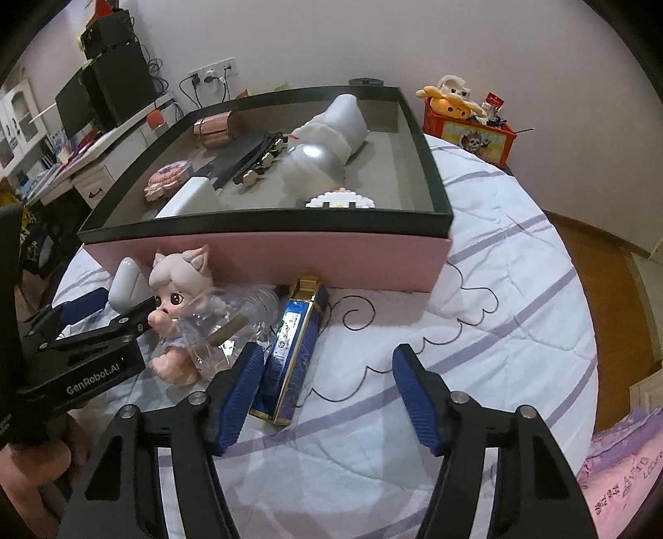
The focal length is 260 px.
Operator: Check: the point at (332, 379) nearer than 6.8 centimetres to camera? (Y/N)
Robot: N
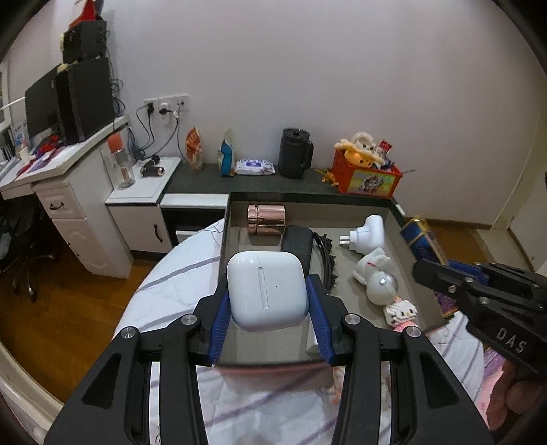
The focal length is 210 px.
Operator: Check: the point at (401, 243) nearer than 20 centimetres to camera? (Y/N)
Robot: N
